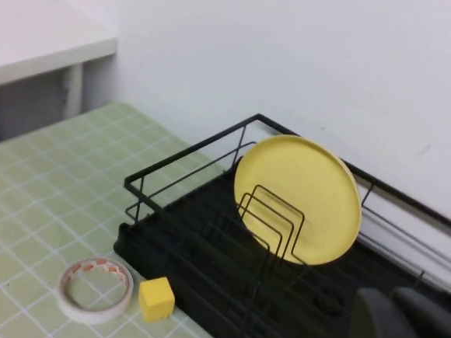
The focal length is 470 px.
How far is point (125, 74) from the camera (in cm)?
97.0
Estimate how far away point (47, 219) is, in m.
0.664
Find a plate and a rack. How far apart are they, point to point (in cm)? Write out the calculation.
Plate: at (299, 197), depth: about 63.8 cm
Rack: at (180, 241), depth: about 64.0 cm
Gap across the image: about 17.3 cm
Depth gap = 64.0 - 63.8 = 0.2 cm
Total distance = sqrt(gap across the image^2 + depth gap^2) = sqrt(17.3^2 + 0.2^2) = 17.3 cm
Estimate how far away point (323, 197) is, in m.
0.618
